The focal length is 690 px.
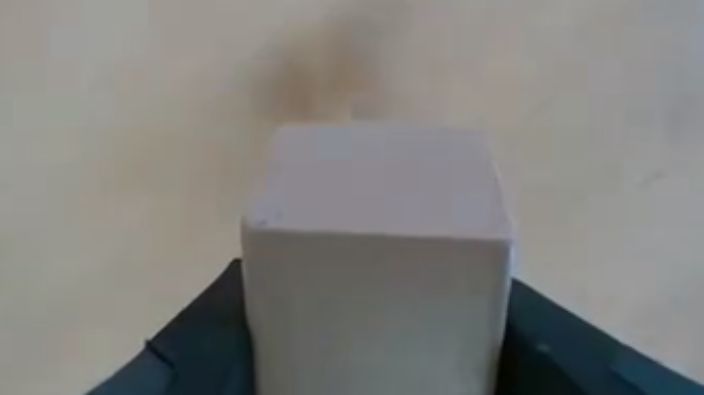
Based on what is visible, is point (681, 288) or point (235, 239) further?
point (681, 288)

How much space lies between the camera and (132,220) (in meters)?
0.210

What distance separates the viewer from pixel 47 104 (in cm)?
19.6

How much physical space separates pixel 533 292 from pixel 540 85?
15.2 centimetres

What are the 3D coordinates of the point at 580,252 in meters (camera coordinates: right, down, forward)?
(0.079, 0.019, 0.249)

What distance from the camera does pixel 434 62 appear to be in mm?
220

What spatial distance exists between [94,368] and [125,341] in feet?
0.047

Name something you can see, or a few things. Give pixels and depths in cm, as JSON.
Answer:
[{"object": "pale wood block", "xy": [373, 307], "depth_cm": 8.0}]

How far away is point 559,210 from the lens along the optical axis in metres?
0.243

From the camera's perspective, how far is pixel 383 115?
22.0cm

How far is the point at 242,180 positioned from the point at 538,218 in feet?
0.337

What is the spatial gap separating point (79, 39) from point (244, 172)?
64 millimetres

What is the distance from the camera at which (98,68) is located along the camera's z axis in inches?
7.74

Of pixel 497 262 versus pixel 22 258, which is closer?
pixel 497 262

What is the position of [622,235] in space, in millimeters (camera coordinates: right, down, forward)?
(95, 13, 251)

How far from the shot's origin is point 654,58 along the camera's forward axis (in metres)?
0.237

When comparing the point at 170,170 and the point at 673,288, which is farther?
the point at 673,288

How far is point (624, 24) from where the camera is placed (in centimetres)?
23.1
